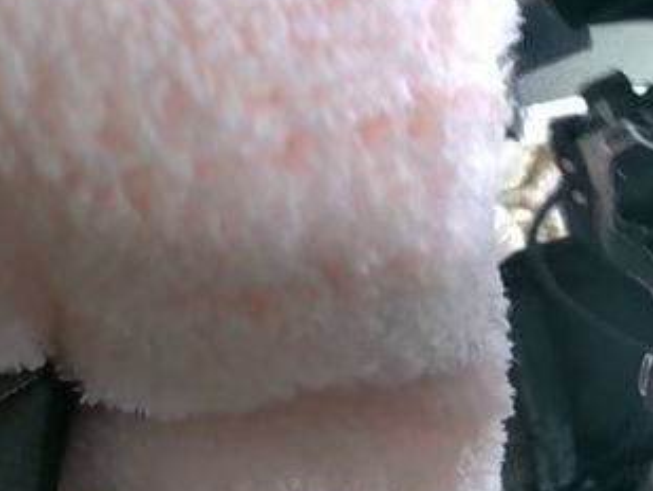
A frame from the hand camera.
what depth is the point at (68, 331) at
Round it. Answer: Roughly 3 inches.
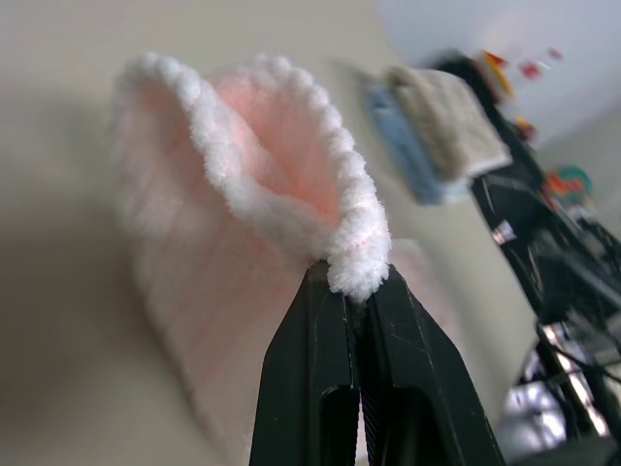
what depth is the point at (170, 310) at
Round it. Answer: Roughly 6 inches.
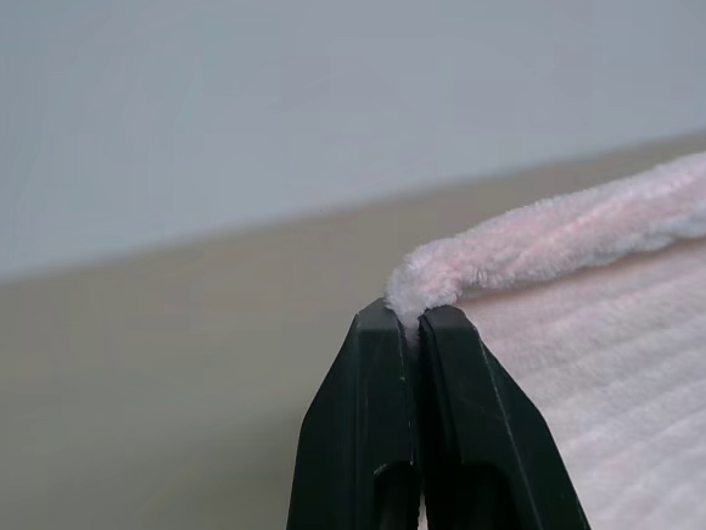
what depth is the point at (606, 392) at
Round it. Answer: Roughly 5 inches.
